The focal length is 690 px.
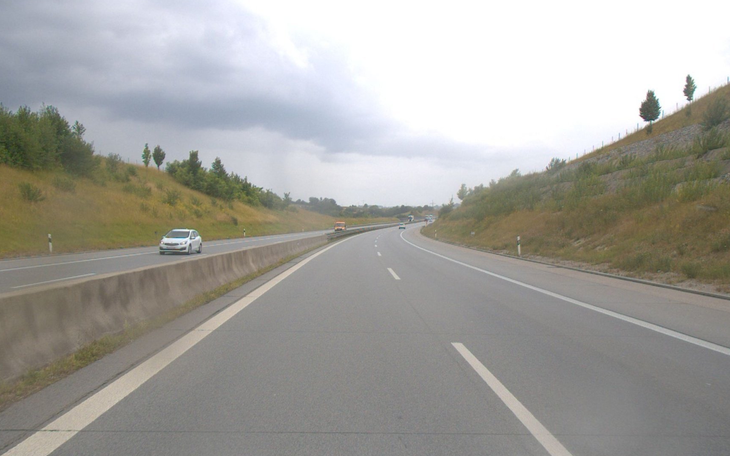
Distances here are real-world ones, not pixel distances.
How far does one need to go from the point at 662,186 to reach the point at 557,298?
25417 mm

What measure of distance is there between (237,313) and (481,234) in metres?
56.4

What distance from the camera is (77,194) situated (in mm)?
62689

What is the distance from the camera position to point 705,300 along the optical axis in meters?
15.9

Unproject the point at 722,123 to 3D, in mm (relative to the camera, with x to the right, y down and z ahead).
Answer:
(28400, -7913, 54541)

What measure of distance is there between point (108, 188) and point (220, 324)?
244 ft

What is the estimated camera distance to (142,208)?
75.4 metres

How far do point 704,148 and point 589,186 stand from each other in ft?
32.2

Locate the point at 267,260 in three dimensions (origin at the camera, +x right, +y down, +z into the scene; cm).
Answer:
(-374, 119, 2632)

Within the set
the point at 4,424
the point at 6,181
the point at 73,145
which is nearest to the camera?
the point at 4,424

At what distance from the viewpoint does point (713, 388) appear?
6.83m

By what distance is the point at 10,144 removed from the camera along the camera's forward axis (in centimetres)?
6173

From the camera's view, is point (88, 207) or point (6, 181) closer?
point (6, 181)

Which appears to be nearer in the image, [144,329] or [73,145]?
[144,329]

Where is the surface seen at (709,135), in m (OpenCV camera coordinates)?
(23.36, -5.98, 46.54)

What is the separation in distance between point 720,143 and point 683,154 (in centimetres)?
328

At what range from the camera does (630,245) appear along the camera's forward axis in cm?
2957

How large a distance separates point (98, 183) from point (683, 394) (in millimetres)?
78971

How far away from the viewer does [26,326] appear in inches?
278

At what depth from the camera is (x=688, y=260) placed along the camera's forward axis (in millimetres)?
20927

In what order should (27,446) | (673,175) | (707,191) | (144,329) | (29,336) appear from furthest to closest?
(673,175)
(707,191)
(144,329)
(29,336)
(27,446)

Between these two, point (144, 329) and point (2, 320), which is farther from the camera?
point (144, 329)

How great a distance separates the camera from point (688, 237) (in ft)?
84.8
